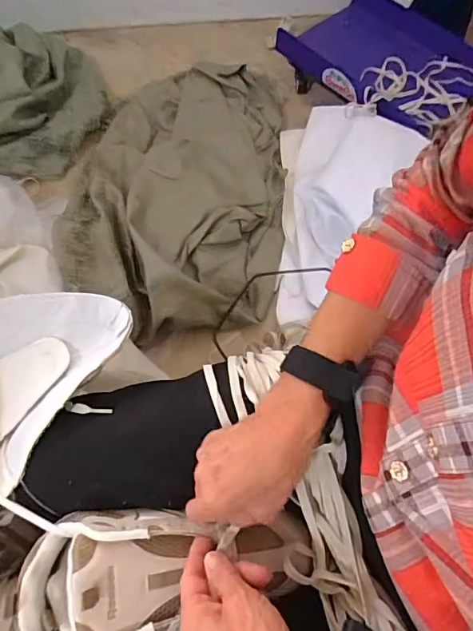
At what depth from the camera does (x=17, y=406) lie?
450mm

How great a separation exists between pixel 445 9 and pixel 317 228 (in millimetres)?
732

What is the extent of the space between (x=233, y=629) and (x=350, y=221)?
75.2cm

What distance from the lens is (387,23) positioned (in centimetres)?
113.9

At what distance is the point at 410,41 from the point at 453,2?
0.15 m

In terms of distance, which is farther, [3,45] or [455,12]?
[455,12]

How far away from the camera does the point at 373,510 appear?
32.4cm

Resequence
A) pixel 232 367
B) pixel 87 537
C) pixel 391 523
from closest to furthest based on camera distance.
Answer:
pixel 391 523 → pixel 87 537 → pixel 232 367

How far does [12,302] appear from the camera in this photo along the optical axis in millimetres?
478

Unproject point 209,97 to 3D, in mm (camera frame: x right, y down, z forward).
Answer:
(-60, -489, 1044)

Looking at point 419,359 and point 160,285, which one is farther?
point 160,285

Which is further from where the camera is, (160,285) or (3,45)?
(3,45)

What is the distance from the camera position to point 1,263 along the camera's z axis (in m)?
0.81

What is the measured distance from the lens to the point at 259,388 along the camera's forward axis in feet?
1.38

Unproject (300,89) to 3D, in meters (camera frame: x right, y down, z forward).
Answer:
(0.159, -0.567, 1.166)

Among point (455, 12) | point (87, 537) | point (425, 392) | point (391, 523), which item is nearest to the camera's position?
point (425, 392)

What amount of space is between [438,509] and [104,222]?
2.344 ft

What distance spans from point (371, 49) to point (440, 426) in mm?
1151

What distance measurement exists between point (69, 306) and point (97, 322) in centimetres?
3.2

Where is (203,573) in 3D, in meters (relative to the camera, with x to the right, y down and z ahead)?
(-0.025, 0.196, 0.355)

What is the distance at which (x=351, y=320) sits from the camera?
13.41 inches

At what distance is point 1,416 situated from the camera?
1.470ft

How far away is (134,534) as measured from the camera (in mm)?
366
